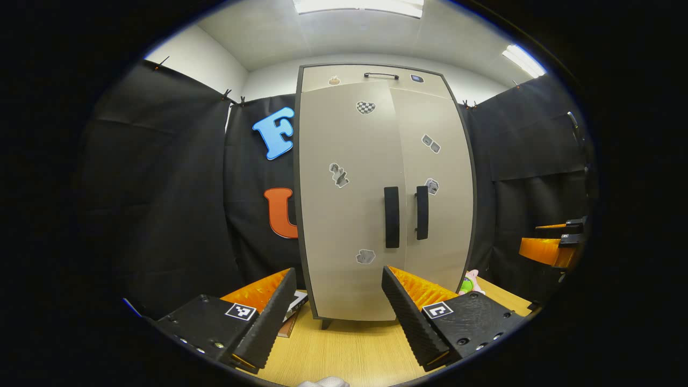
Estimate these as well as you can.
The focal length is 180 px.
Question: How far is the tall cabinet located at (376, 188) from me, looking through this camera? No need to be exact.
Answer: Approximately 36 centimetres

Question: Which of the two, the spot at (199, 164) or the spot at (336, 199), is further from the camera?
Answer: The spot at (199, 164)

Question: Estimate how far from the lens the spot at (352, 104) is. No need to be exact.
Answer: Approximately 36 centimetres

Question: 20 centimetres — is the spot at (301, 213) closer than that to the camera? (yes/no)
Answer: No

Question: The spot at (473, 191) to the tall cabinet located at (376, 188), how far? No need to be exact.
Answer: Approximately 30 centimetres

Question: How much distance separates the camera from the spot at (370, 286)? No need to be exact.
Answer: Approximately 37 centimetres

